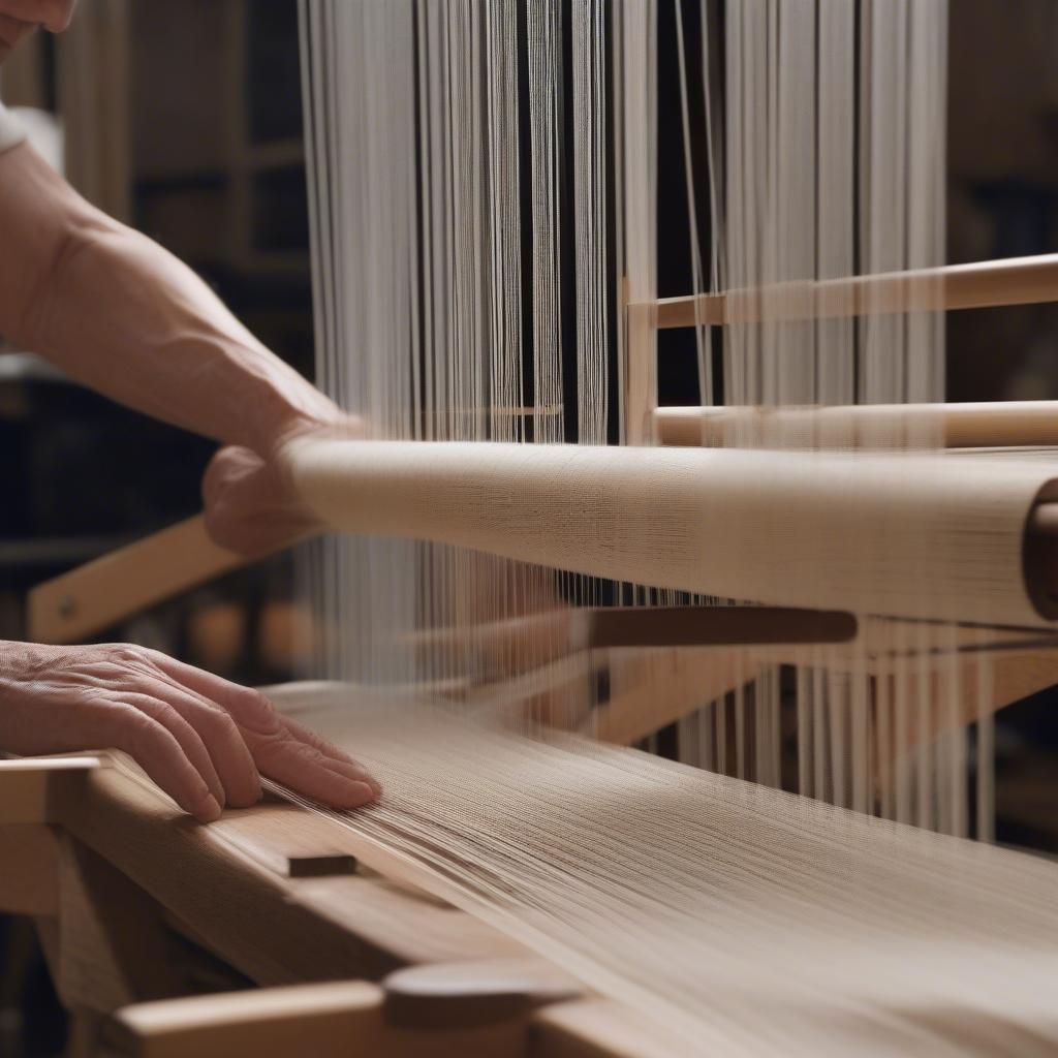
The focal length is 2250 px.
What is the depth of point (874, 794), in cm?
120.3
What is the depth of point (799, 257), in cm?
110.5
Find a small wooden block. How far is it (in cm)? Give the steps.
Location: (474, 993)
Endpoints: (387, 1001), (578, 982)
Span in pixels = √((578 - 387)² + (1001 - 982)²) = 192 px
True span ≈ 8.0 cm
Depth = focal length × true span / span in pixels = 2250 × 8.0 / 192 = 93.8 cm
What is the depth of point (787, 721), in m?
1.20
